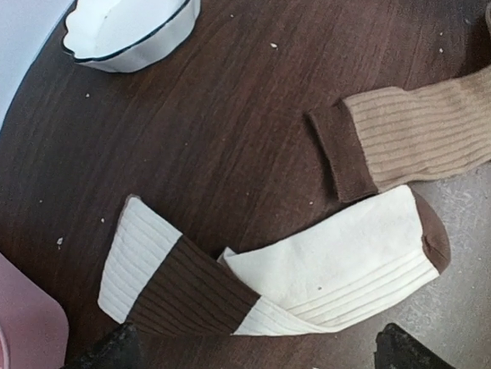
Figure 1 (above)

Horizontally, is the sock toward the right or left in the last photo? Right.
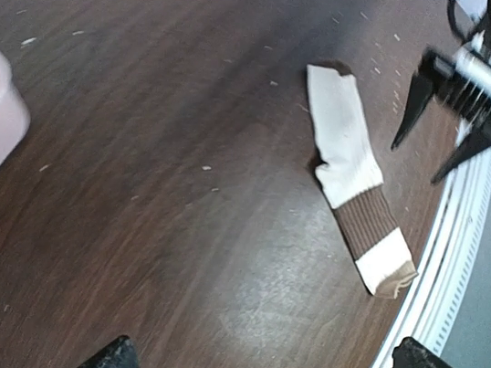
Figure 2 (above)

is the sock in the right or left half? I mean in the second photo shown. Right.
